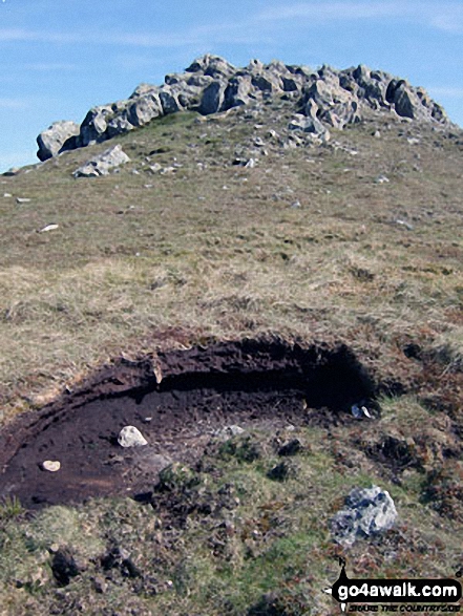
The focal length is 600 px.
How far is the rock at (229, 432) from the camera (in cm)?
738.3
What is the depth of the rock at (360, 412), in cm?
768.0
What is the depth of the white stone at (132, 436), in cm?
743.0
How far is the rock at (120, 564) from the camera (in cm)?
496.5
